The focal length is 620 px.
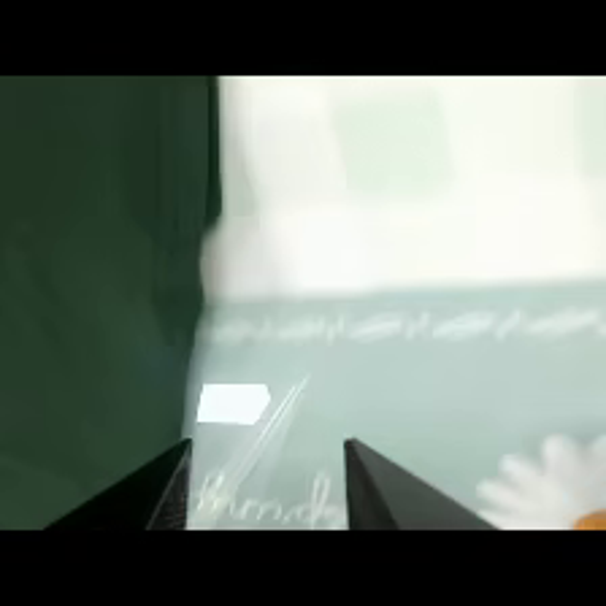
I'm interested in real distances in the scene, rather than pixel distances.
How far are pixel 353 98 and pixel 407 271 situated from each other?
7.1 cm

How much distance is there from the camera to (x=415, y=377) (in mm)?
277

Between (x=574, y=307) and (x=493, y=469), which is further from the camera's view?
(x=493, y=469)

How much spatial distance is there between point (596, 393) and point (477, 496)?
0.080 meters

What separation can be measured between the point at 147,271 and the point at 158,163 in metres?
0.054

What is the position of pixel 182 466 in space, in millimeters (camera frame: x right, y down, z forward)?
(-23, 36, 175)

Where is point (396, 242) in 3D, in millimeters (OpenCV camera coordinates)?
(53, -38, 248)

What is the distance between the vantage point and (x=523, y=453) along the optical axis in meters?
0.276

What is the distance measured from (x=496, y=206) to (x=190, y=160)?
0.409 feet

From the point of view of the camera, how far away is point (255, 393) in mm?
319

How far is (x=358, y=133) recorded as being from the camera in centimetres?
23.3

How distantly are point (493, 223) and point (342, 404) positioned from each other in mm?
114

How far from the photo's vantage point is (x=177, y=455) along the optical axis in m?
0.177

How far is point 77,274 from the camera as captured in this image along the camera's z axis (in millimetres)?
302

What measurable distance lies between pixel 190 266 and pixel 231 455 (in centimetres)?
11.9

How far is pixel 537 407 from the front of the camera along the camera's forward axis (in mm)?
261

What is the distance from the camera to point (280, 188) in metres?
0.255

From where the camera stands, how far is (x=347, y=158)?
23.9 cm

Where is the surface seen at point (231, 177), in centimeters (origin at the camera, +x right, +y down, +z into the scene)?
(-1.3, -6.7, 26.1)

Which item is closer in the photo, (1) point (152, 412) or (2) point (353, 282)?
(2) point (353, 282)
